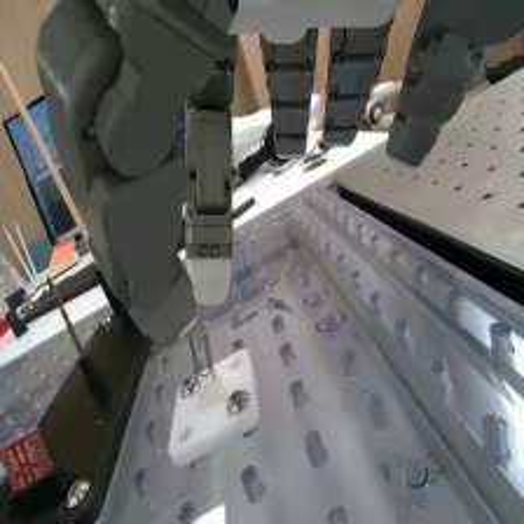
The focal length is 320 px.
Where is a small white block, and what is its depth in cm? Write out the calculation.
Pixel: (216, 419)
Opposite edges: (169, 432), (254, 383)
Apparent span = √((254 - 169)² + (432 - 383)²) = 98 px
True span ≈ 4.0 cm
Distance = focal length · true span / apparent span = 320 · 4.0 / 98 = 13.1 cm
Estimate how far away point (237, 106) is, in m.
2.473
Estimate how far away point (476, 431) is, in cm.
9.3
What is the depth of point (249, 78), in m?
2.321
